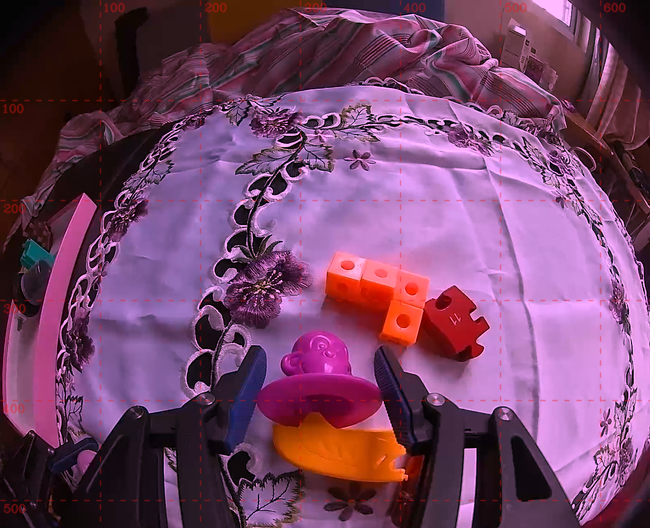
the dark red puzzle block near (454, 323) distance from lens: 0.131 meters
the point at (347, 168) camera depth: 0.207 meters
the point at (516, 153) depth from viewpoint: 0.217 meters
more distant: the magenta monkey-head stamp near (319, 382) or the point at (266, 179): The point at (266, 179)
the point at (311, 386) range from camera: 0.091 meters
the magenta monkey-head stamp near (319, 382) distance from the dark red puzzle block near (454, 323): 0.091 meters
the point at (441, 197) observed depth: 0.189 meters
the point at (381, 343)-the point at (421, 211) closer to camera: The point at (381, 343)
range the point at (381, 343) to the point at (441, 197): 0.138 meters
